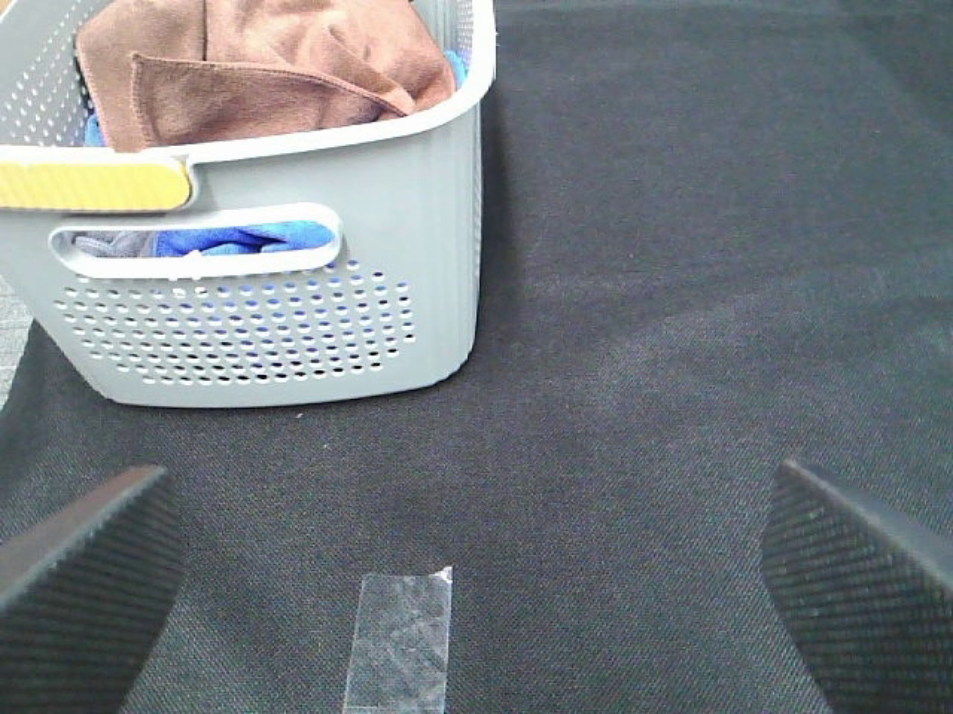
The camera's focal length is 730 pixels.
- Determine if the end effector, advanced 0.2 m along its pointing direction, would still be short of the brown towel @ 268,60.
- Yes.
- Tell me the sideways offset of the black cloth @ 670,298 relative to the end effector. Give it in m. Tell me briefly.
- Looks like 0.132 m to the right.
- How do I reposition the tool tip sideways and up or down so it's aimed at the brown towel @ 268,60 in m? Tell me briefly.
- 0.126 m to the left and 0.063 m up.
- What is the distance that the fingertips are from the grey perforated basket @ 298,313 in m? Tell me briefly.
- Distance is 0.258 m.
- How much reach is still needed along the approach axis to get level with the black cloth @ 670,298 in m? Tell me briefly.
- Still 0.346 m.
